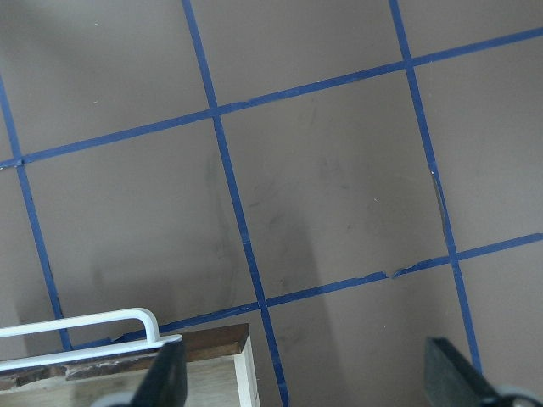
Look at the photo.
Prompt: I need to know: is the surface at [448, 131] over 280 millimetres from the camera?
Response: yes

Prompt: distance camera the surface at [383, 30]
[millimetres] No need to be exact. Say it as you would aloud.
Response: four hundred sixty-seven millimetres

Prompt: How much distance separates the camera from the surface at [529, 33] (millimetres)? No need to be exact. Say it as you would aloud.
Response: four hundred sixty-seven millimetres

